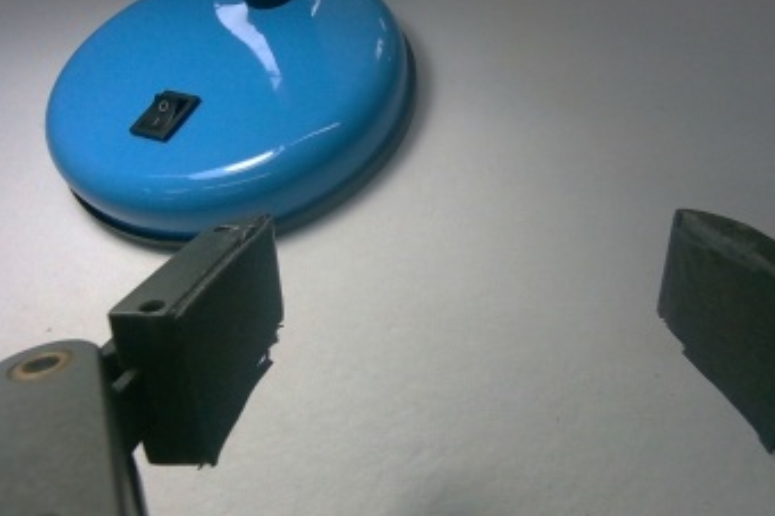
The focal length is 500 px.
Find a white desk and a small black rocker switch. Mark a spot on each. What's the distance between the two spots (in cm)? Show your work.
White desk: at (589, 117), depth ≈ 18.6 cm
Small black rocker switch: at (164, 114), depth ≈ 16.8 cm
Difference in the image plane ≈ 15.1 cm
Depth difference = 18.6 − 16.8 = 1.8 cm
Total distance = √(difference in the image plane² + depth difference²) = √(15.1² + 1.8²) = 15.2 cm
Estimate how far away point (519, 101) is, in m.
0.194
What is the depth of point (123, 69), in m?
0.186
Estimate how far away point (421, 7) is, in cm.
23.2
